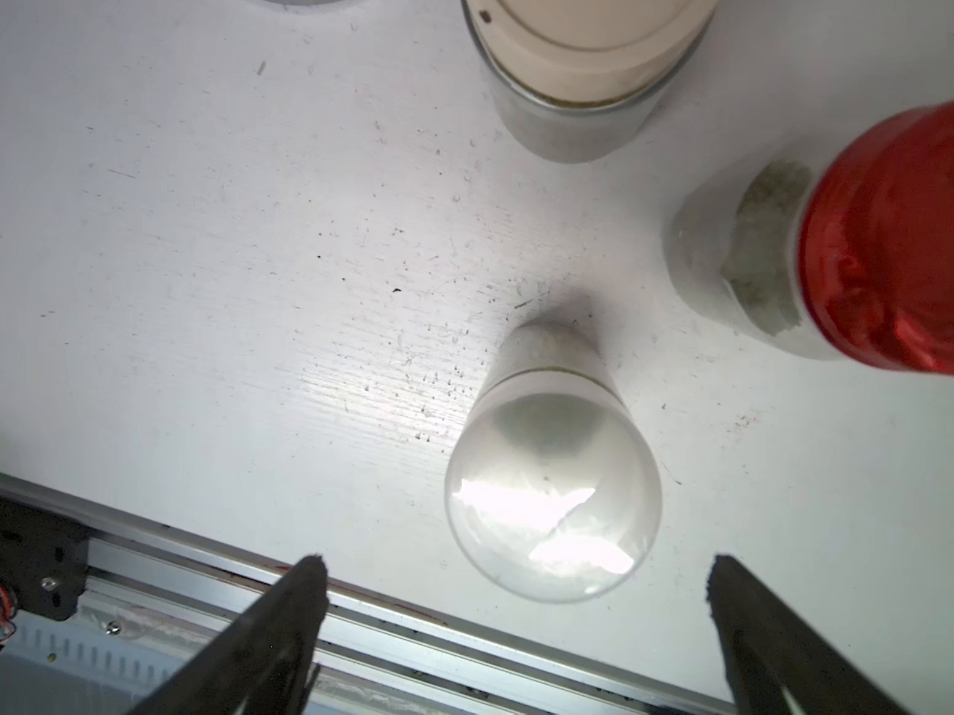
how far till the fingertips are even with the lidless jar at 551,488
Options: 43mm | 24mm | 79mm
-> 24mm
